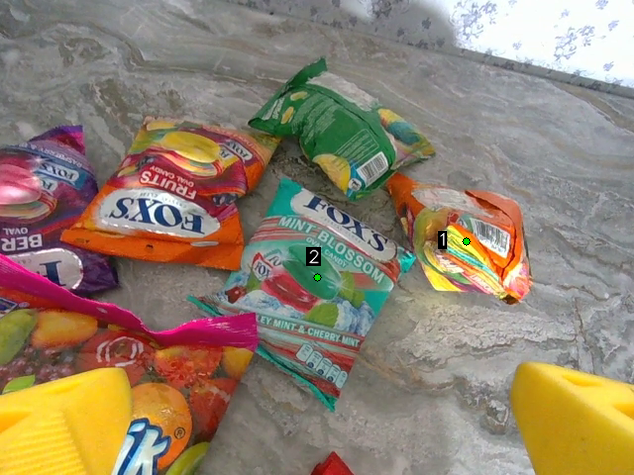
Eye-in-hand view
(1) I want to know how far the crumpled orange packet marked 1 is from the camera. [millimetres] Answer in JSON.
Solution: {"result_mm": 242}
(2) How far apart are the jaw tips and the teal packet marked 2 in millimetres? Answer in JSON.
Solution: {"result_mm": 190}
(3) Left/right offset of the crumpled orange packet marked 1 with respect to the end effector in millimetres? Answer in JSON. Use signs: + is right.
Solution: {"right_mm": 92}
